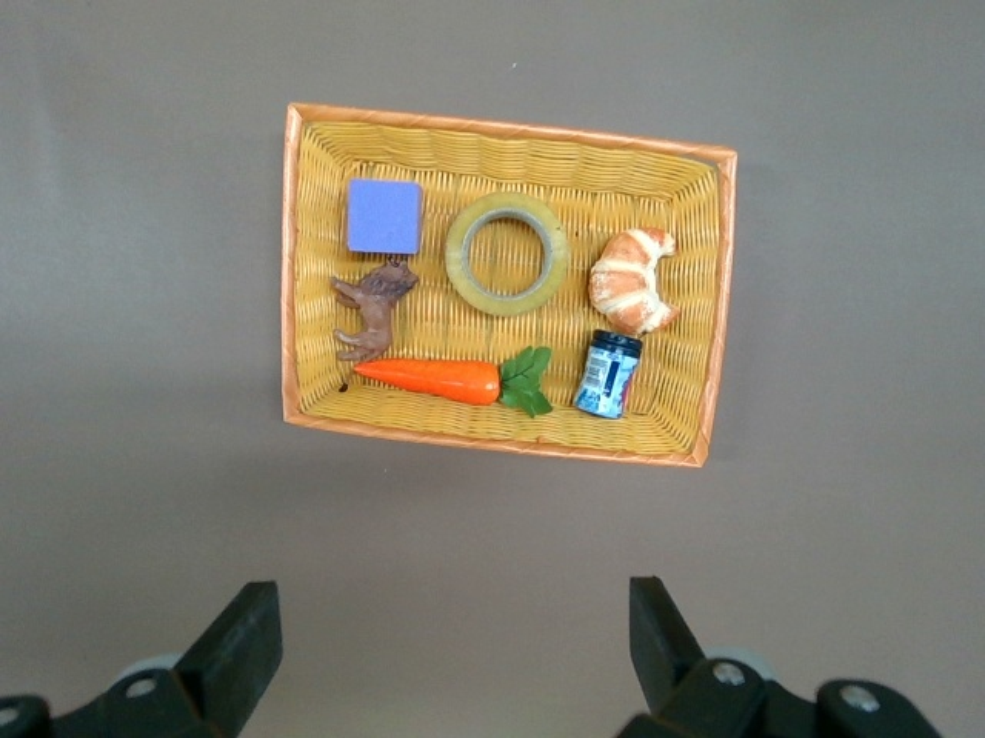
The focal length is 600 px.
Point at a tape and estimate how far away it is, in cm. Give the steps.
Position in the image: (462, 254)
Endpoints: (445, 254), (568, 254)
Apparent size = 568 - 445 = 123 px
True size: about 11.1 cm
Depth = focal length * true size / apparent size = 600 * 11.1 / 123 = 54.1 cm
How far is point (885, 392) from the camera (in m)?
0.604
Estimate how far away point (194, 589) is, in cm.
62.9
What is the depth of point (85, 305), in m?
0.594
